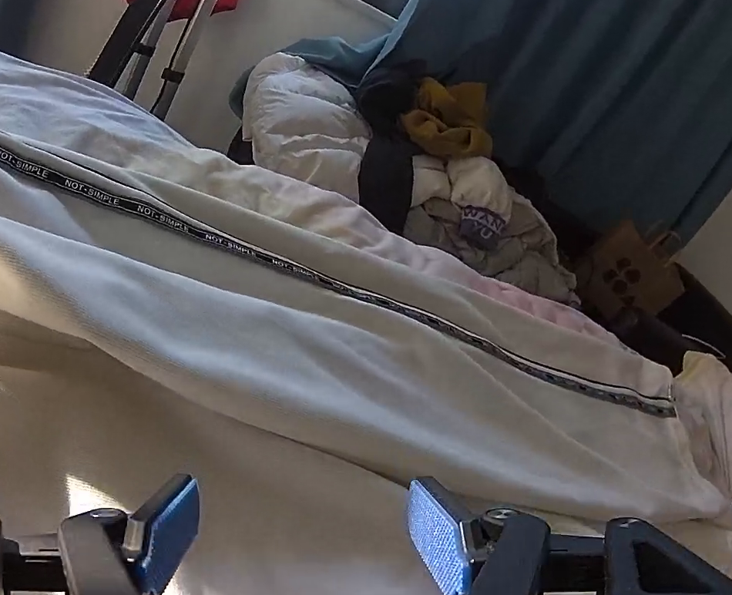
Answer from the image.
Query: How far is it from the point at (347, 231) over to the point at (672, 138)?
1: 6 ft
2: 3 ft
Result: 1
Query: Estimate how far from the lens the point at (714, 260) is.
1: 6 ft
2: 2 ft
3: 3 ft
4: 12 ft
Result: 1
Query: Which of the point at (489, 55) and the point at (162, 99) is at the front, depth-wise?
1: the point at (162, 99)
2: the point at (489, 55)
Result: 1
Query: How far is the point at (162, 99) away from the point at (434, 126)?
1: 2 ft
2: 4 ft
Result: 1
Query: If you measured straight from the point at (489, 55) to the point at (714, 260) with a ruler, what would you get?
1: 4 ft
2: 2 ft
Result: 1
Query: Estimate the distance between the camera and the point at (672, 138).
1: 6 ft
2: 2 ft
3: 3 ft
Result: 1
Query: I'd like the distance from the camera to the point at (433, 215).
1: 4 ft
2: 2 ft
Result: 1
